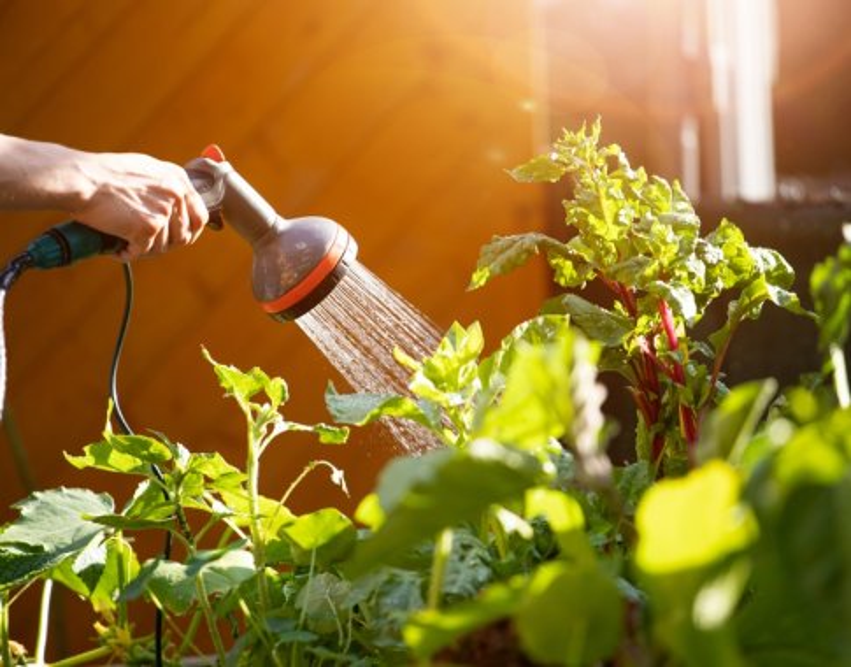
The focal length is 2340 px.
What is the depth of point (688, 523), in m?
1.066
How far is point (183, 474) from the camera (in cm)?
161.4
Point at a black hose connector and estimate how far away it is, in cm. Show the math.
Position in the image: (71, 244)
Edge pixels: (25, 253), (120, 239)
Size in the image = √((120 - 25)² + (253 - 239)²) = 96 px
Real size ≈ 7.5 cm
Distance = focal length × real size / size in the image = 2340 × 7.5 / 96 = 182.8 cm
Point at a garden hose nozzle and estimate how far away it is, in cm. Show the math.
Position in the image: (255, 220)
Edge pixels: (37, 237), (357, 251)
Size in the image = √((357 - 37)² + (251 - 237)²) = 320 px
Real size ≈ 27.5 cm
Distance = focal length × real size / size in the image = 2340 × 27.5 / 320 = 201.1 cm
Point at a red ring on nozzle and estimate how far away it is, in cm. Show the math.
Position in the image: (311, 276)
Edge pixels: (269, 313), (348, 239)
Size in the image = √((348 - 269)² + (313 - 239)²) = 108 px
Real size ≈ 9.2 cm
Distance = focal length × real size / size in the image = 2340 × 9.2 / 108 = 199.3 cm
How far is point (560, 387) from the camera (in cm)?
114.3
